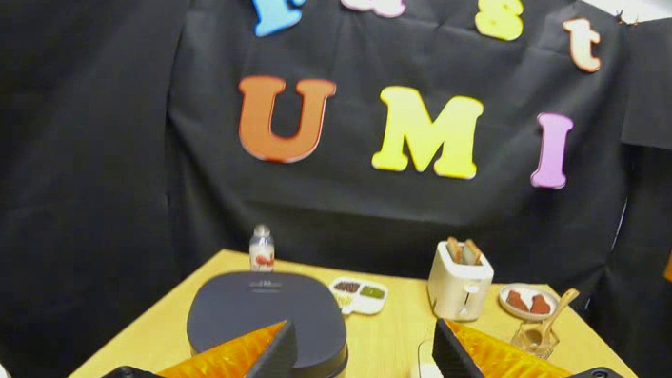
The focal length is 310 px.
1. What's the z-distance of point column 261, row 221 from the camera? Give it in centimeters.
The camera is 95.6 centimeters from point column 261, row 221.
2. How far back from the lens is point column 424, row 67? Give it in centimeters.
Approximately 86.1 centimeters.
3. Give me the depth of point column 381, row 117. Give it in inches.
It's about 35.8 inches away.
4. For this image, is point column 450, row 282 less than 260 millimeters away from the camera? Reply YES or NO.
NO
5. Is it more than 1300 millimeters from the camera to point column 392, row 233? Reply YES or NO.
NO
